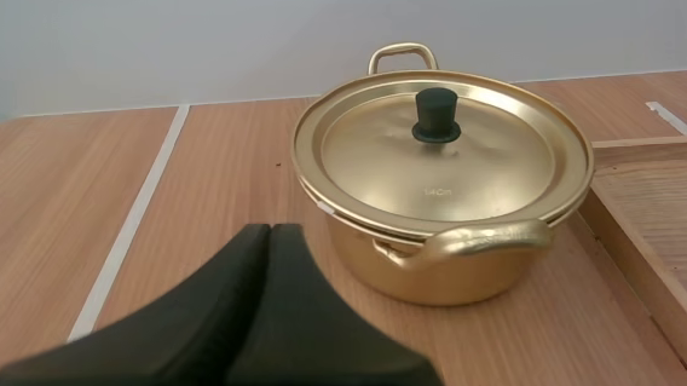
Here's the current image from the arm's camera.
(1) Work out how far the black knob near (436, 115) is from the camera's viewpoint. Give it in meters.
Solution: 0.261
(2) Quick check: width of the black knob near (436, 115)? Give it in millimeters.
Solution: 21
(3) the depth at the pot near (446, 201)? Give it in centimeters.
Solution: 23.2
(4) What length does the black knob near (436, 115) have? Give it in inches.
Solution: 1.2
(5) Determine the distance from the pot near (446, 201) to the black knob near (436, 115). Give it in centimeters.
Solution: 5.2
